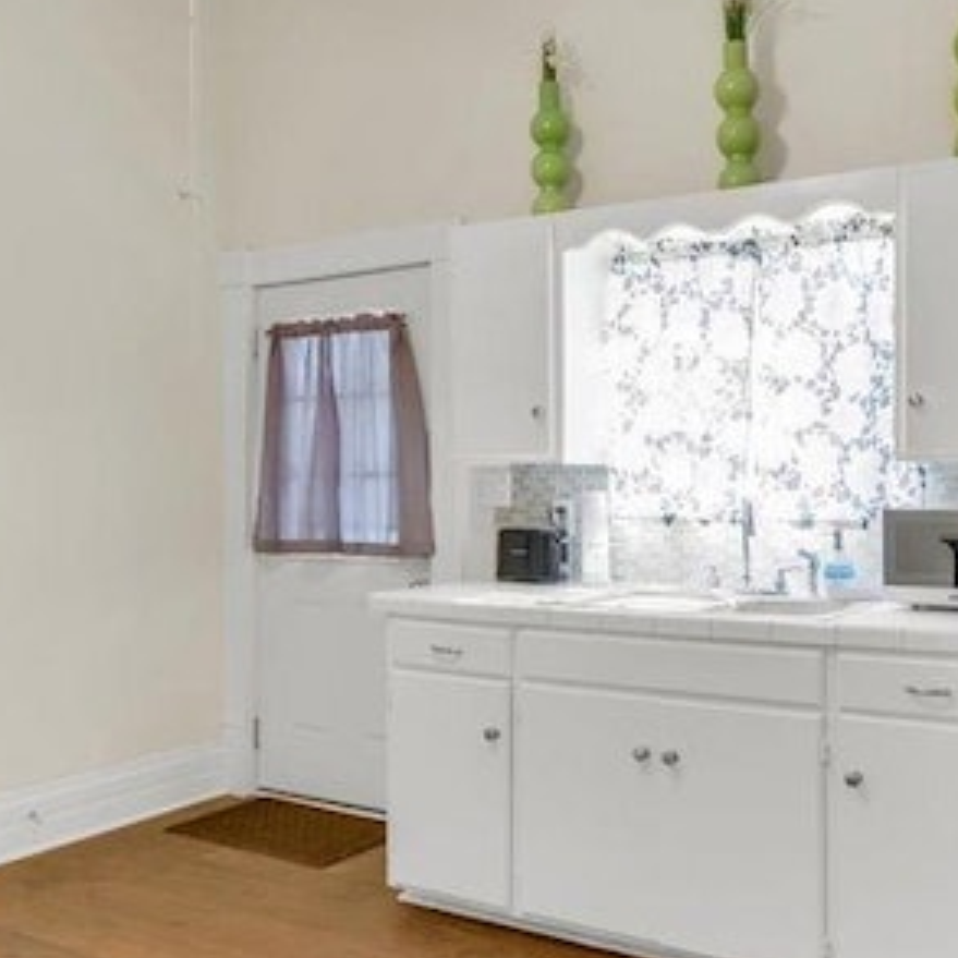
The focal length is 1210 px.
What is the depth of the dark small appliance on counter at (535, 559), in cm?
395.5
